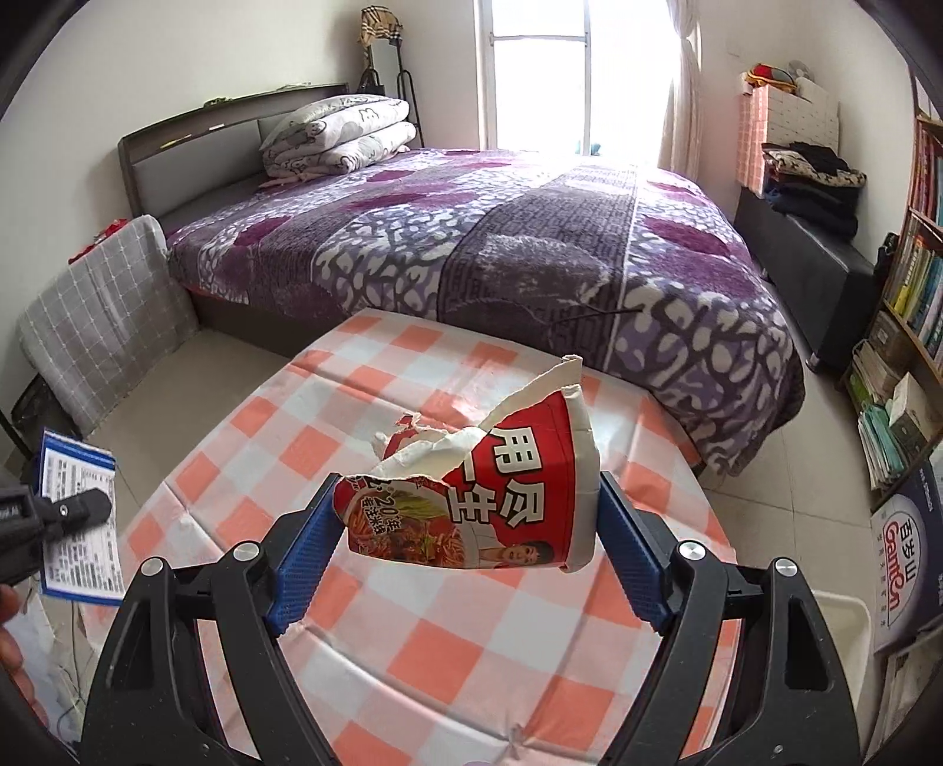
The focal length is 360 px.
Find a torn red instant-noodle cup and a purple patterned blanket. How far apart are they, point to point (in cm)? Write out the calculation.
Torn red instant-noodle cup: at (499, 493), depth ≈ 10.2 cm
Purple patterned blanket: at (623, 270), depth ≈ 45.6 cm
Gap across the image ≈ 27.9 cm
Depth gap = 45.6 − 10.2 = 35.4 cm
Straight-line distance = √(gap across the image² + depth gap²) = √(27.9² + 35.4²) = 45.1 cm
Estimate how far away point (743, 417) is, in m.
0.369
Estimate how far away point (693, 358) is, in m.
0.402
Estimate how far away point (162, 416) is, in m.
0.766
